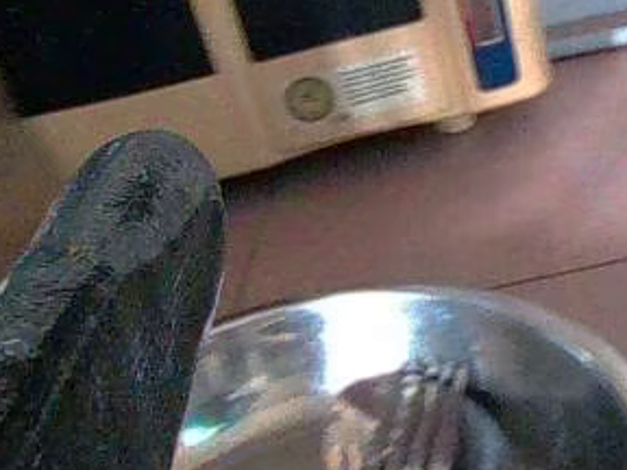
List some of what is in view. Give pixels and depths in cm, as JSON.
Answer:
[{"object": "steel bowl", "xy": [593, 405], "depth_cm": 19.1}, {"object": "fork", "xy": [386, 462], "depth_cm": 21.9}]

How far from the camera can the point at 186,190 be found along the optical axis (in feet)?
0.303

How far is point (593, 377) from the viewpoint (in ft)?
0.636

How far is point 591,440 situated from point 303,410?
0.078 meters

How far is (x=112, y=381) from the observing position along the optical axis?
7.4cm

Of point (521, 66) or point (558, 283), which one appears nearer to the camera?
point (558, 283)

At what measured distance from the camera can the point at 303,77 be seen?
1.156 ft

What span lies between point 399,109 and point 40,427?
0.308m

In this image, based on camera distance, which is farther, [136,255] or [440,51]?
[440,51]

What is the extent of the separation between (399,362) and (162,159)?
153 mm

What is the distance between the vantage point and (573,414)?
196 millimetres

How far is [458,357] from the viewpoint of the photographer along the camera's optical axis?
23.0cm

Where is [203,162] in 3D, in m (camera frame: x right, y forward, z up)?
(-0.012, 0.098, 0.008)

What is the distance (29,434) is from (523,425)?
0.165m

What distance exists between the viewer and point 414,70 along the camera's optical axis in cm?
35.2

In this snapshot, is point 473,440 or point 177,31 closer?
point 473,440

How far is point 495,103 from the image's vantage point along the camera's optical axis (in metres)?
0.359

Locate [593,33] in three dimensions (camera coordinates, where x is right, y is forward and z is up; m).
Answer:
(0.148, 0.441, 0.107)
